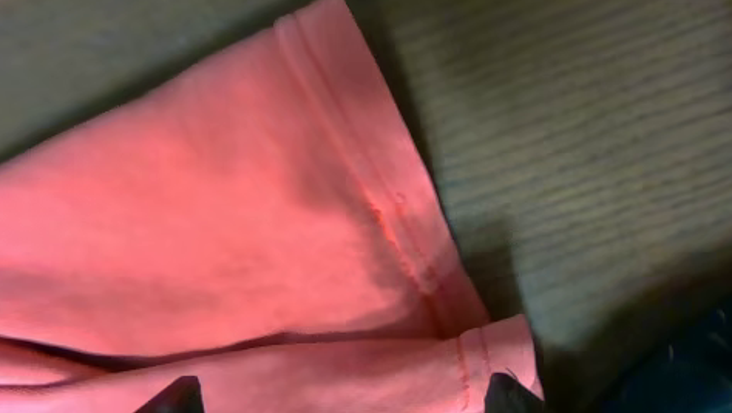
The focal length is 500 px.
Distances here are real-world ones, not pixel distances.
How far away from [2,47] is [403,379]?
15.4 centimetres

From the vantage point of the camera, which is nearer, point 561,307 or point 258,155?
point 258,155

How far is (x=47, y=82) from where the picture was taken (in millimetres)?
150

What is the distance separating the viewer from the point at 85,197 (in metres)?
0.144

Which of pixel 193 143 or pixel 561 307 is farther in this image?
pixel 561 307

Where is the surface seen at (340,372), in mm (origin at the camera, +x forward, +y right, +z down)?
(142, -7, 48)

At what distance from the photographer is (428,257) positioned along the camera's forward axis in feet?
0.489

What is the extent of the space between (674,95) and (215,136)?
129 mm

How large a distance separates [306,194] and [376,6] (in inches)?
2.18

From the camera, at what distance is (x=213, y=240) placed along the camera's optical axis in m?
0.147

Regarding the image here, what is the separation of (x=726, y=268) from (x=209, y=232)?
0.159m

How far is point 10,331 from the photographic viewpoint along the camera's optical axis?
5.98 inches

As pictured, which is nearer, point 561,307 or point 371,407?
point 371,407

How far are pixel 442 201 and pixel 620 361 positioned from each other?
0.270ft

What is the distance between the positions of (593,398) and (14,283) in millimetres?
194

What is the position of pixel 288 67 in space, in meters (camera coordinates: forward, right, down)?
(0.136, -0.021, -0.037)

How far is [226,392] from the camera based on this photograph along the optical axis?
149 mm

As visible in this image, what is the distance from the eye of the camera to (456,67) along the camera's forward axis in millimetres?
146

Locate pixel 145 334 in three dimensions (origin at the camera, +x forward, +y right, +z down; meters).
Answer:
(0.154, -0.070, 0.041)

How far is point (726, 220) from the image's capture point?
0.155 metres

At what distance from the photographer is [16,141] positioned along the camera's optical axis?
155 millimetres
